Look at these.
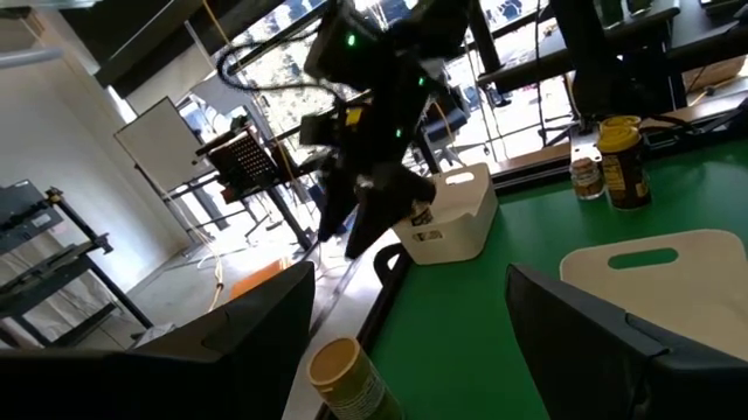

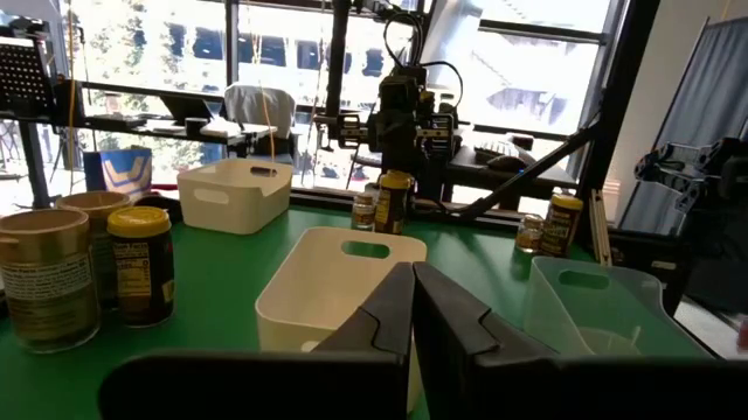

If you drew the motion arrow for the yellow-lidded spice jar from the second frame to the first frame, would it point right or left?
right
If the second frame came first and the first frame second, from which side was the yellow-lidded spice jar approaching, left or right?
left
